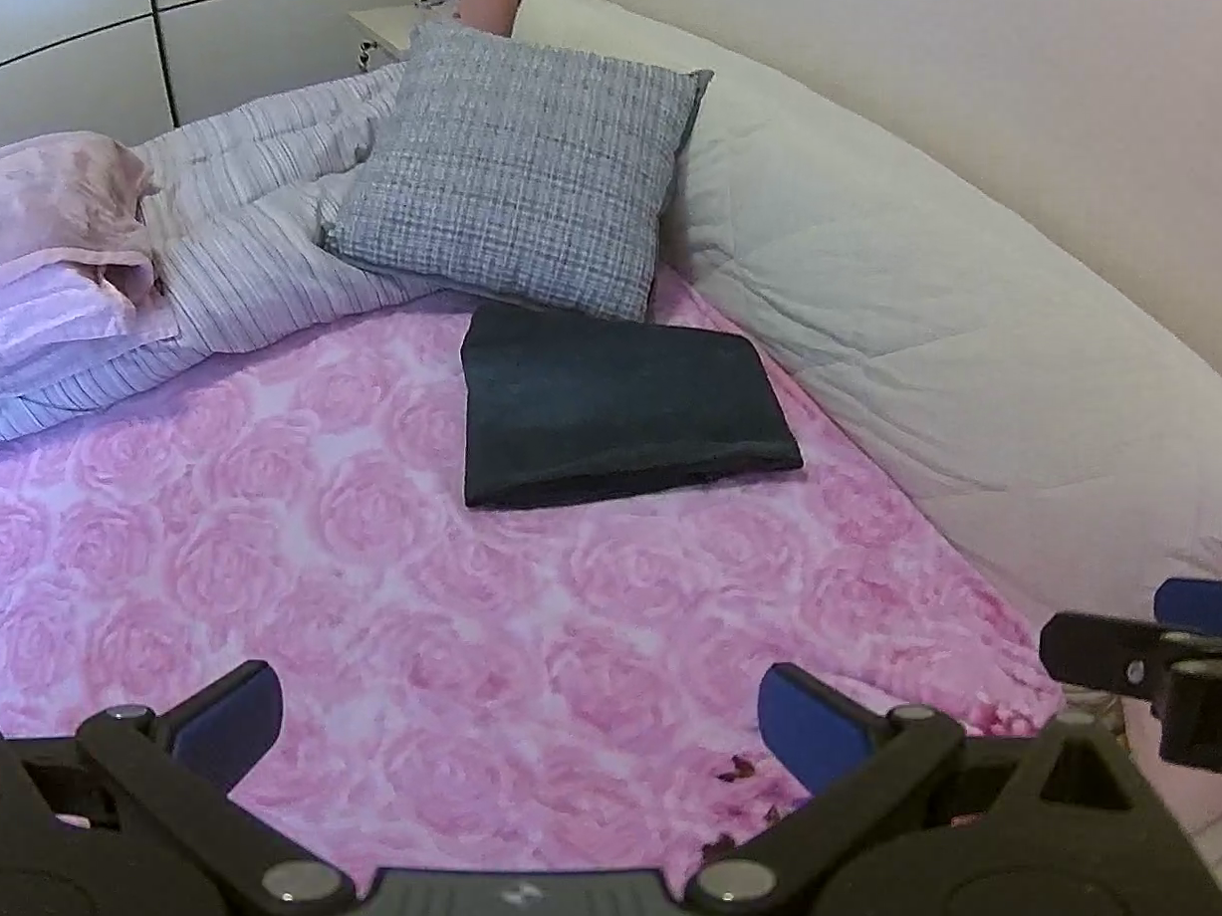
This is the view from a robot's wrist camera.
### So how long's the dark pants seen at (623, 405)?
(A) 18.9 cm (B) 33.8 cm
(B) 33.8 cm

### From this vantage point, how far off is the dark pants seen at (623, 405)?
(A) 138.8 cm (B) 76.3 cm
(B) 76.3 cm

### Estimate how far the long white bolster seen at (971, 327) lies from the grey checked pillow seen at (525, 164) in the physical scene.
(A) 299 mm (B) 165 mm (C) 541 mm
(C) 541 mm

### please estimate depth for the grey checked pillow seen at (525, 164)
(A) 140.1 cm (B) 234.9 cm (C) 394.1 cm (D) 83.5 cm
(D) 83.5 cm

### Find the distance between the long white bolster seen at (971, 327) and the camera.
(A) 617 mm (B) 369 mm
(A) 617 mm

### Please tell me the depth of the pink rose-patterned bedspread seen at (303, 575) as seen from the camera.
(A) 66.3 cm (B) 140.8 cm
(A) 66.3 cm

